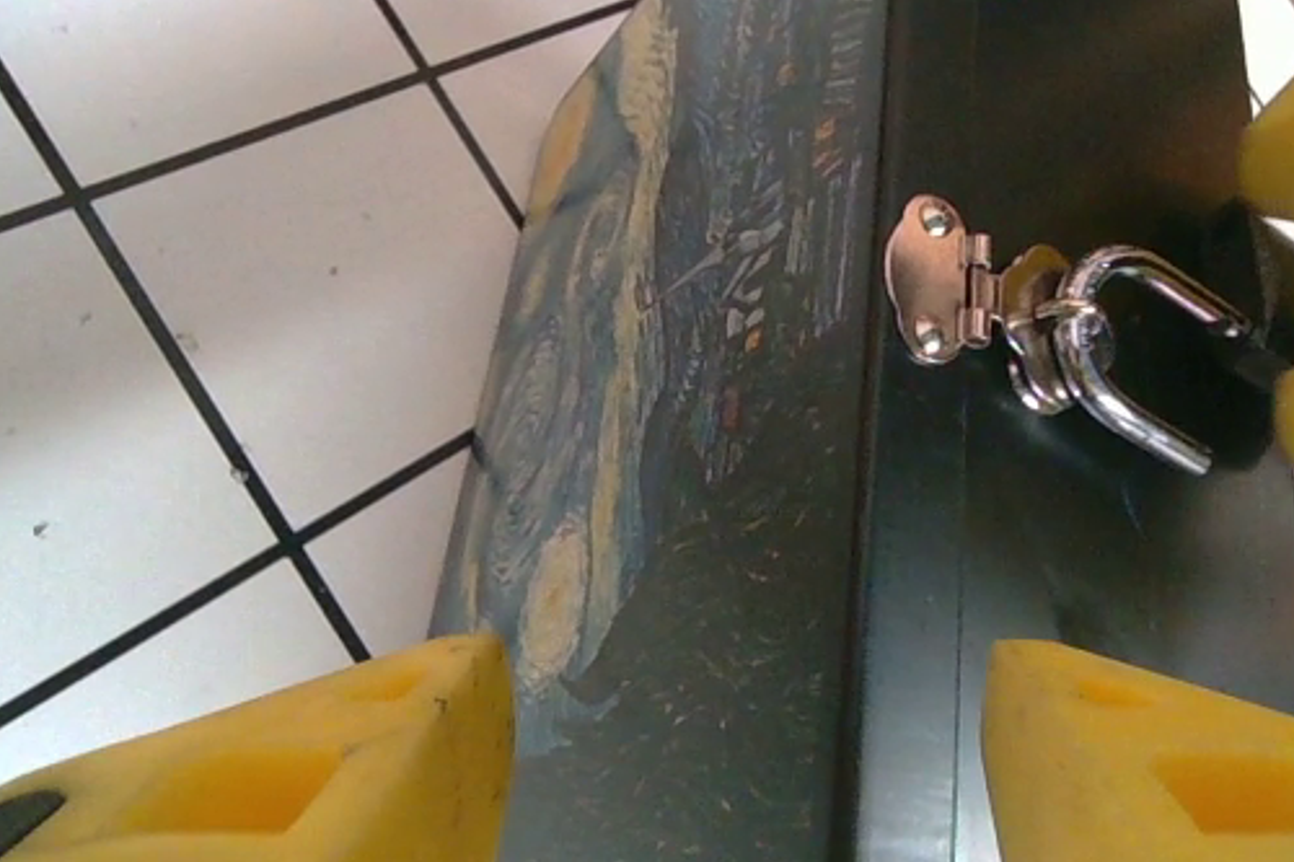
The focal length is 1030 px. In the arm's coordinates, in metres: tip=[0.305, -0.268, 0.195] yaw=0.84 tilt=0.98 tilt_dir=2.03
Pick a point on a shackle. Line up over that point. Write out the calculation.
Shackle: at (1098, 386)
Going straight down, the gripper lands at: (363, 731)
Error right in the image ≈ 0.050 m
Error up in the image ≈ 0.038 m
Image right, in the arm's axes = (cos(yaw), sin(yaw)) = (cos(0.84), sin(0.84)) = (0.667, 0.745)
Image up, in the arm's axes = (-sin(yaw), cos(yaw)) = (-0.745, 0.667)
Move = error right * image right + error up * image up = 0.050 * (0.667, 0.745) + 0.038 * (-0.745, 0.667) = (0.005, 0.063) m
Goal = tip + move = (0.305, -0.268) + (0.005, 0.063) = (0.310, -0.205) m
Length of the move = sqrt(0.005^2 + 0.063^2) = 0.063 m
Already lined up (within 0.02 m)? 0.063 >= 0.02, so no
